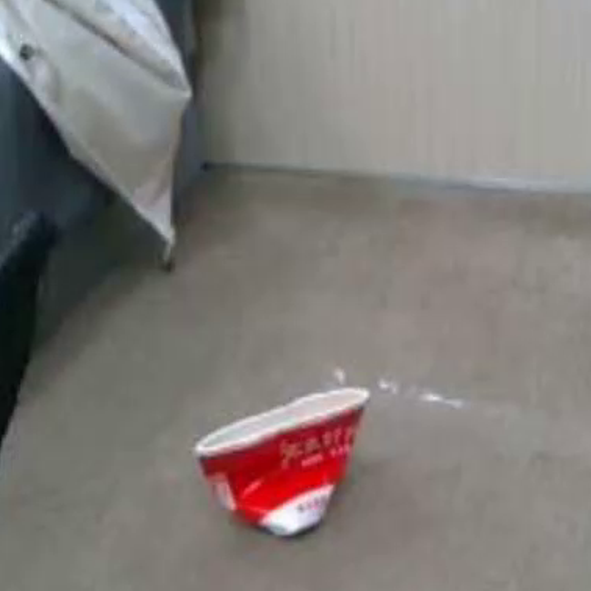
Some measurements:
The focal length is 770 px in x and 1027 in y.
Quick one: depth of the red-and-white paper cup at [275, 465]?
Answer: Approximately 27.3 in.
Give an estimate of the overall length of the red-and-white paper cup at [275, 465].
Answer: Around 5.1 in, longest side.
